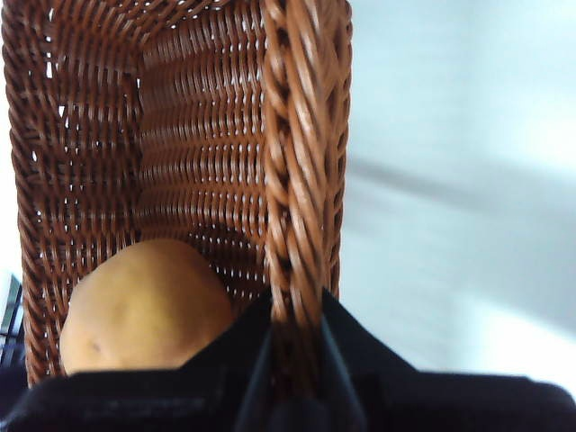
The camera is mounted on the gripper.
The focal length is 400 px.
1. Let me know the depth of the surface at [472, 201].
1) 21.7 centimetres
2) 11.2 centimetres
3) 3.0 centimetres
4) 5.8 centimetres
1) 21.7 centimetres
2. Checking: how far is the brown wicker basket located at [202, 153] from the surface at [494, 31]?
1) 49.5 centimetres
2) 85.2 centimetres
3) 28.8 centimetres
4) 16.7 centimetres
4) 16.7 centimetres
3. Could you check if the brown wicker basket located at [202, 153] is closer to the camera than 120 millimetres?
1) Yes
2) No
2) No
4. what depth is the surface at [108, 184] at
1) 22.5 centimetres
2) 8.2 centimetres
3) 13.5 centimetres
1) 22.5 centimetres
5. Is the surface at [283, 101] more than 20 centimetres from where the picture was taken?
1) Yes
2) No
2) No
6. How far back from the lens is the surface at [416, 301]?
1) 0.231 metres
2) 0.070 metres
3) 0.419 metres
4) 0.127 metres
1) 0.231 metres
